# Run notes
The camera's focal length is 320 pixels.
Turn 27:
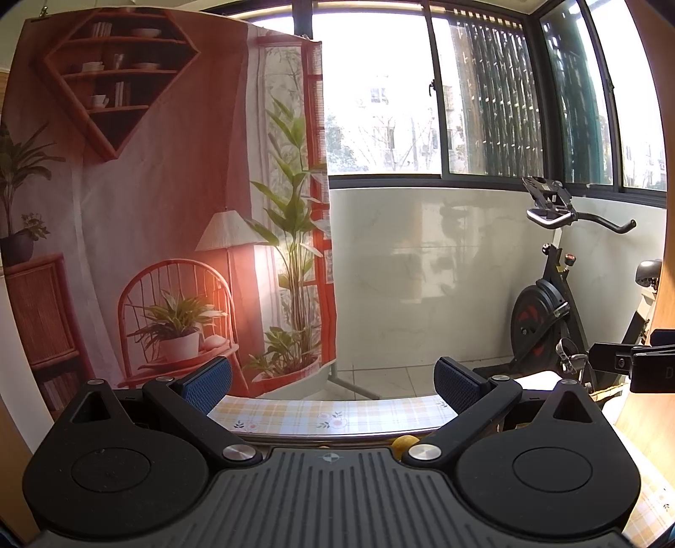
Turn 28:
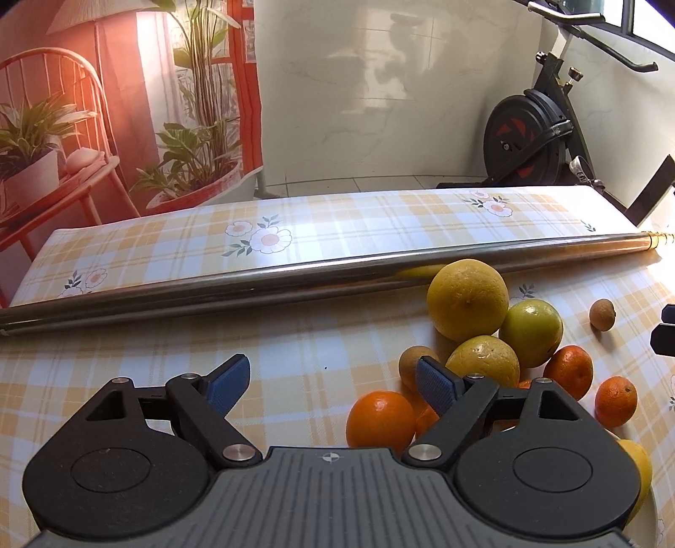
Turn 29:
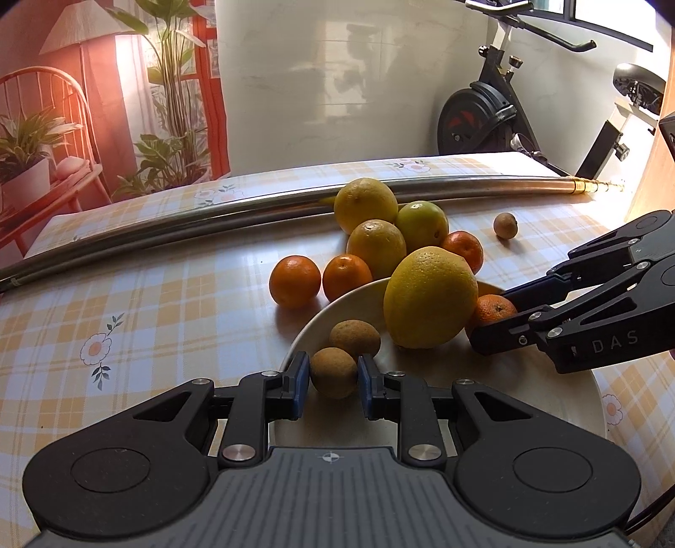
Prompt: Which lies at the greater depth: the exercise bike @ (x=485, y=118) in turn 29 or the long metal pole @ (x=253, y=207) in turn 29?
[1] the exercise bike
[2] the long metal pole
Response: [1]

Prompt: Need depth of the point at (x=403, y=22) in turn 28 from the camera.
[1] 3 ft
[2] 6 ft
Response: [1]

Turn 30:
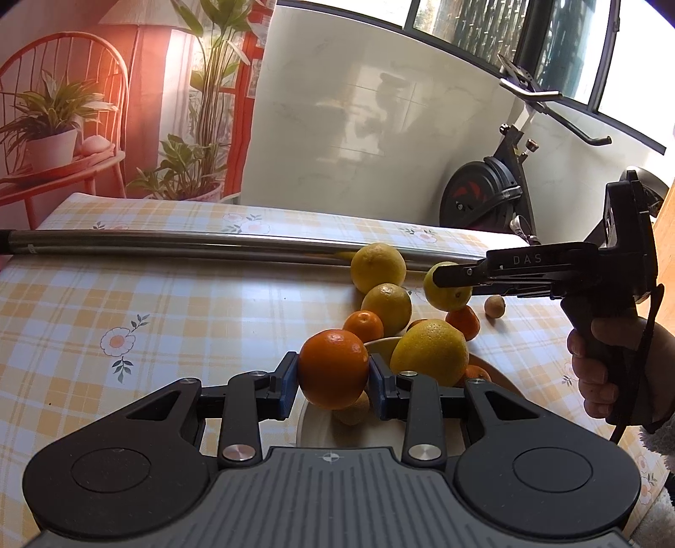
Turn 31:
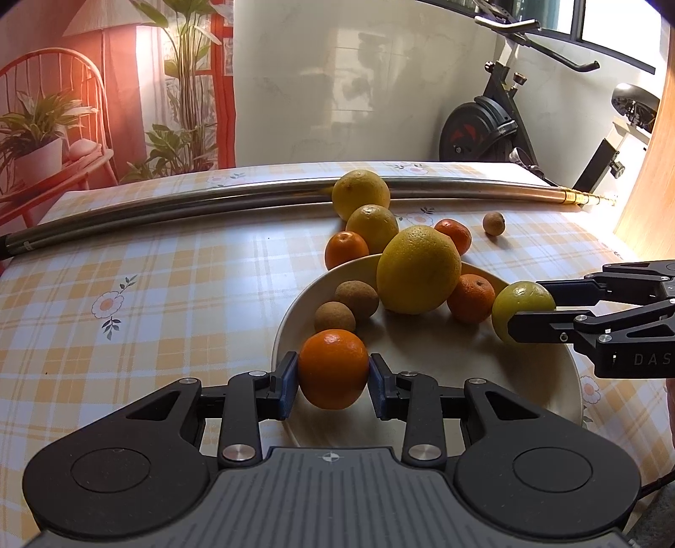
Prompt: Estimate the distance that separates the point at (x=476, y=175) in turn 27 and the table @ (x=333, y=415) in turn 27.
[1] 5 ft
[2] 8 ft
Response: [1]

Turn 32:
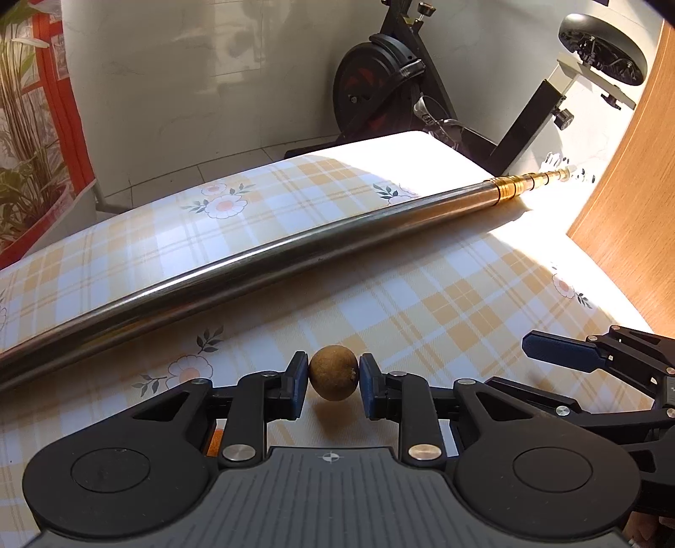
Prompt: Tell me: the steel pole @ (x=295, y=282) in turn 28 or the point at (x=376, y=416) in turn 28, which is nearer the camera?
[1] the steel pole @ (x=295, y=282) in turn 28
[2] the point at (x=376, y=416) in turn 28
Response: [2]

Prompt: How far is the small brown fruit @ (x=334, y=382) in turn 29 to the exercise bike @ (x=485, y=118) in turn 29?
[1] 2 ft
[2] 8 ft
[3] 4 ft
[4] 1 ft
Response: [3]

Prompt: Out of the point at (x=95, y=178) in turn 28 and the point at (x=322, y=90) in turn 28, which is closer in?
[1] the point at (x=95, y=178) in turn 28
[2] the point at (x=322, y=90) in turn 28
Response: [1]

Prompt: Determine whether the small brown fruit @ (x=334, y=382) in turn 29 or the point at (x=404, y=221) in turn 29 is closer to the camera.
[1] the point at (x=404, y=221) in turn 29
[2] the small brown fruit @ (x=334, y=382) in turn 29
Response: [2]

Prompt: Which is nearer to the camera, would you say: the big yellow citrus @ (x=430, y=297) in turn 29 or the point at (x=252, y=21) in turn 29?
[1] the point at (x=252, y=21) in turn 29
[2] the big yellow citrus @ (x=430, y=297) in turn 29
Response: [2]

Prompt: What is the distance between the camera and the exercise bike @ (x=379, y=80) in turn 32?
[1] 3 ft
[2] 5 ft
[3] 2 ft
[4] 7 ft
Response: [1]

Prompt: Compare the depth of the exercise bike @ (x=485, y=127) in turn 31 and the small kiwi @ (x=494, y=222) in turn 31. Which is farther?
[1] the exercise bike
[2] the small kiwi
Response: [1]

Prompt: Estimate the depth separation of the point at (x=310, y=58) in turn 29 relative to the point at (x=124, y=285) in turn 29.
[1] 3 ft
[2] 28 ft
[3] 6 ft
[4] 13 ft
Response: [1]

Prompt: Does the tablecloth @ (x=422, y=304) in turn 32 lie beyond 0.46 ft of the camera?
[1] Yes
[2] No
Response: [1]

